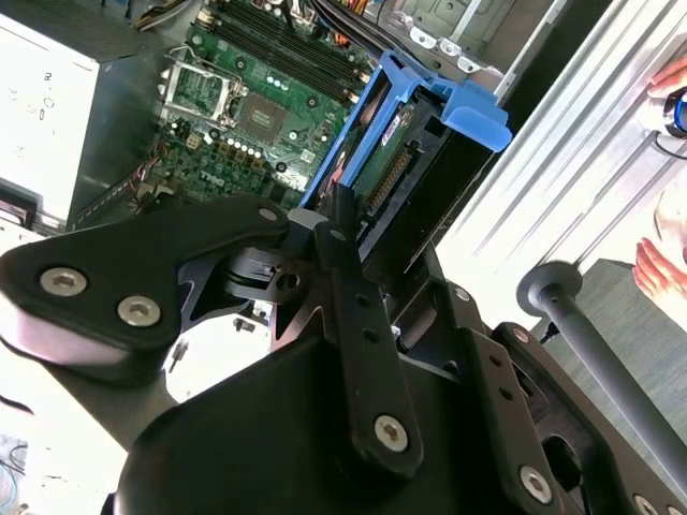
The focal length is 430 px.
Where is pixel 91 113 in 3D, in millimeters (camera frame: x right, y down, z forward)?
(-171, -97, 288)

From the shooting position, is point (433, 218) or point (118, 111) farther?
point (118, 111)

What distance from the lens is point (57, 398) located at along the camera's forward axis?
2.52 inches

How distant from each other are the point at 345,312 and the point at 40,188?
0.327m

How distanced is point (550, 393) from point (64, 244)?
0.350 ft

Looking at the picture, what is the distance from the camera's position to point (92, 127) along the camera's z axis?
299mm

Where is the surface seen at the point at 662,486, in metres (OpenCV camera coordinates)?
(0.063, 0.046, 0.083)

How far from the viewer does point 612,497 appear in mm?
78

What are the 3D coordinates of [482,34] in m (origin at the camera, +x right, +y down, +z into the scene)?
(0.131, -0.206, 0.395)

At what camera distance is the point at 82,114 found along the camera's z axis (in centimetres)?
28.6

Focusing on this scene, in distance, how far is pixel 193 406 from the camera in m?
0.062

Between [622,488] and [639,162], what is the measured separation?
19.20 inches

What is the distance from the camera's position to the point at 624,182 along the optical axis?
1.540 feet

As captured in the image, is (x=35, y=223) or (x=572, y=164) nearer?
(x=35, y=223)

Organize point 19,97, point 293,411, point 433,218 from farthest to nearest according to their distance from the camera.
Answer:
1. point 19,97
2. point 433,218
3. point 293,411

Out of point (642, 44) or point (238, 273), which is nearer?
point (238, 273)

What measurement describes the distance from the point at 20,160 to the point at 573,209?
53.2cm

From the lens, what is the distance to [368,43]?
1.067 ft

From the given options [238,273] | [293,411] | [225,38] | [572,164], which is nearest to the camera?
[293,411]

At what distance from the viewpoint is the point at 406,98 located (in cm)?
13.8

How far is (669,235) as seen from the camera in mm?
684

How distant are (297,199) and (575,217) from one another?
322mm

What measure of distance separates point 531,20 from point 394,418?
36.1 cm
